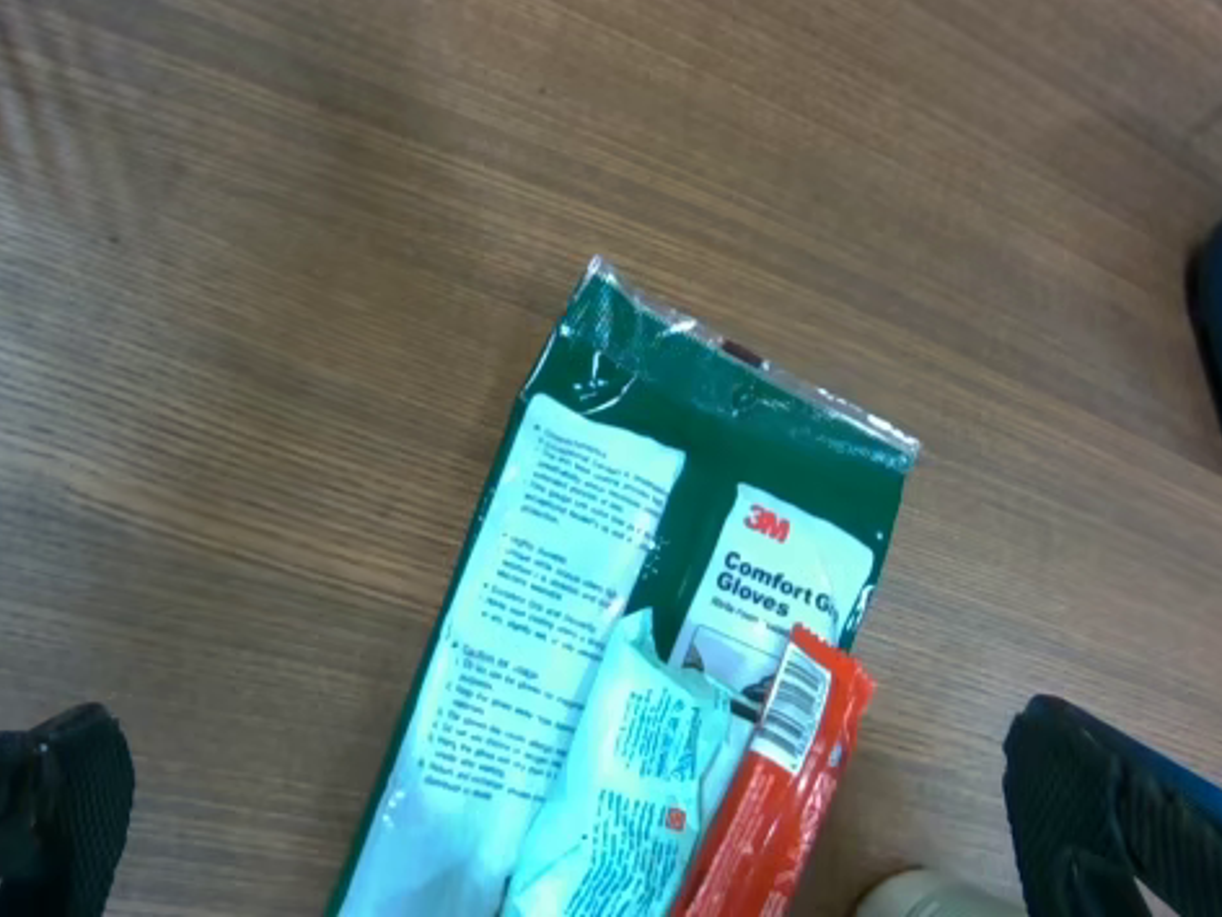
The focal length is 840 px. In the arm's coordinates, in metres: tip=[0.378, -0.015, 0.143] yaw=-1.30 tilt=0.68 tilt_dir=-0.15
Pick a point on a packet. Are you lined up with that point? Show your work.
Packet: pixel (689, 498)
Spot straight below the gripper: (392, 650)
Offset right in the picture ~ 0.088 m
Offset up in the picture ~ 0.046 m
Picture right, in the arm's axes = (cos(yaw), sin(yaw)) = (cos(-1.30), sin(-1.30)) = (0.267, -0.964)
Picture up, in the arm's axes = (-sin(yaw), cos(yaw)) = (0.964, 0.267)
Move = offset right * picture right + offset up * picture up = 0.088 * (0.267, -0.964) + 0.046 * (0.964, 0.267) = (0.068, -0.073) m
Target = tip + move = (0.378, -0.015) + (0.068, -0.073) = (0.446, -0.088) m
Distance to move = sqrt(0.068**2 + (-0.073)**2) = 0.100 m
Lined up (within 0.02 m)? 0.100 >= 0.02, so no
